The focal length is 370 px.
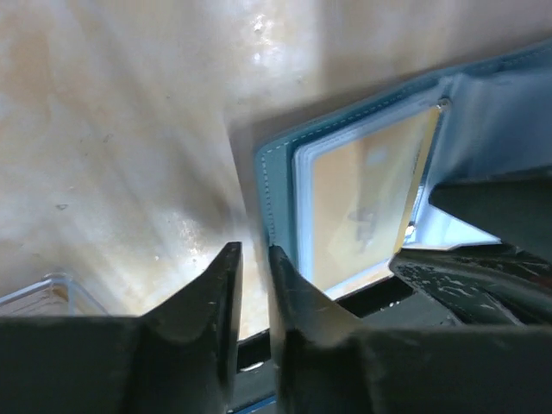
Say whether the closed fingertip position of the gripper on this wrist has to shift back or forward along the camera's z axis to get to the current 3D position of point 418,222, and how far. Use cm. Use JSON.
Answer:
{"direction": "forward", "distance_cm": 4.2}

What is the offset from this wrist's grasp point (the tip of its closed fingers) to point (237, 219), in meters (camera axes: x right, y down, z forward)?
(-0.006, -0.014, 0.000)

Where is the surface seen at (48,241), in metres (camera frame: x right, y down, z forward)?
(-0.077, 0.012, 0.120)

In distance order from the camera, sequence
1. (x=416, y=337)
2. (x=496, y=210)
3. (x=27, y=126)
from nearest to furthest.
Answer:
1. (x=416, y=337)
2. (x=27, y=126)
3. (x=496, y=210)

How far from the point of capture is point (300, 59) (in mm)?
114

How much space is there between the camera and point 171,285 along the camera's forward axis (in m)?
0.160

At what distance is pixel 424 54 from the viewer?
132 mm

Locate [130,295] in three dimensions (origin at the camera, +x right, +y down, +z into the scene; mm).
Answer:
(-62, 37, 153)

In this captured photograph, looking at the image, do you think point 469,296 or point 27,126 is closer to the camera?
point 27,126

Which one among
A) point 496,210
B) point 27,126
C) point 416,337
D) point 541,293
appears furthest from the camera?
point 496,210

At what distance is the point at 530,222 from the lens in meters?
0.150

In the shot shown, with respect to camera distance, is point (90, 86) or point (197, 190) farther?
point (197, 190)

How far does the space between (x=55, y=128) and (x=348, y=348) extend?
0.097 metres

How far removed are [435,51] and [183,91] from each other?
89mm

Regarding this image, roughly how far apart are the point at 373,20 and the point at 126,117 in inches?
3.13

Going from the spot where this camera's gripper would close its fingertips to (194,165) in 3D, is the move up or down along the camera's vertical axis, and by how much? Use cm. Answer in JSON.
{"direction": "up", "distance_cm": 3.3}

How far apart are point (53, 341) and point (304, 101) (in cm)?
10.8

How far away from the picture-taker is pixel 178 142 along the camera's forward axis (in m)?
0.116

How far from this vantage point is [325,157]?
13.8 cm

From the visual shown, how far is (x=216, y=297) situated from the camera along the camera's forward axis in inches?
3.50

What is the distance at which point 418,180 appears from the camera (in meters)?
0.170

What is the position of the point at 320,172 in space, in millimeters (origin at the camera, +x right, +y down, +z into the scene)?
(16, -13, 142)

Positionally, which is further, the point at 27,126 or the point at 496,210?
the point at 496,210

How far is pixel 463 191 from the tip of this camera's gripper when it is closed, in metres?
0.092

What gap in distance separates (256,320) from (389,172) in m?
0.109

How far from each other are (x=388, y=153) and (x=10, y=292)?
0.495ft

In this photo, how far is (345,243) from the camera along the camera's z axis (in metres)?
0.181
